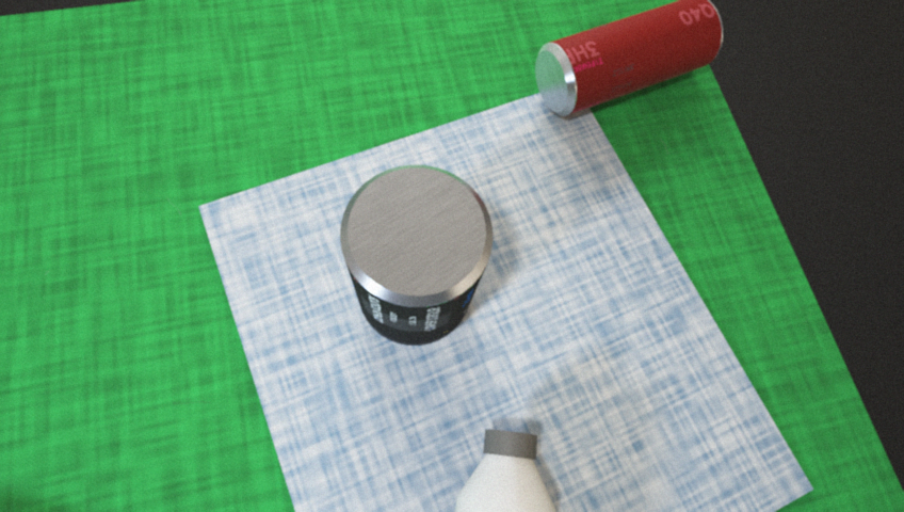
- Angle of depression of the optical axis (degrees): 70
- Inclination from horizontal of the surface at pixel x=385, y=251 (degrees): 0
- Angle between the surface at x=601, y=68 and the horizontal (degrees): 36
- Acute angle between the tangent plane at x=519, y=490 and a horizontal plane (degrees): 31
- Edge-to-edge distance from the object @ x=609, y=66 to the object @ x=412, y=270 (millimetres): 132
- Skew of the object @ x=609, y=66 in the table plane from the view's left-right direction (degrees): 24
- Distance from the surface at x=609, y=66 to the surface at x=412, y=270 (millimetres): 227
